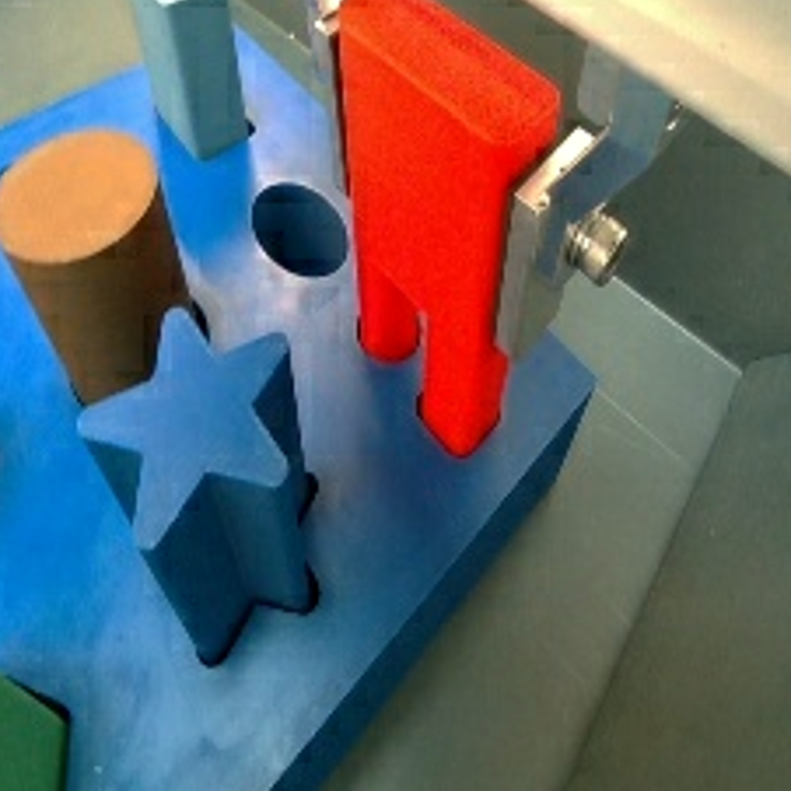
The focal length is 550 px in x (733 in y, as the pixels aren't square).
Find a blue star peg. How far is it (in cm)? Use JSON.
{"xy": [208, 456], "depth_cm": 10.8}
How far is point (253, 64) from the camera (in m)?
0.26
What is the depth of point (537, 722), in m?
0.18
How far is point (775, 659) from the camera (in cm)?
15.3
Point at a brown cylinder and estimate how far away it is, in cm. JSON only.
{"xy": [89, 253], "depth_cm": 13.1}
